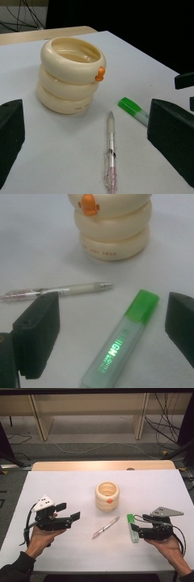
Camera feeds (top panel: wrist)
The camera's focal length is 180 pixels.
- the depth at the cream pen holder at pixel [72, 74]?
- Depth: 0.237 m.
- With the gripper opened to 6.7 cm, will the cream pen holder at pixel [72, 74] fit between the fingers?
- No
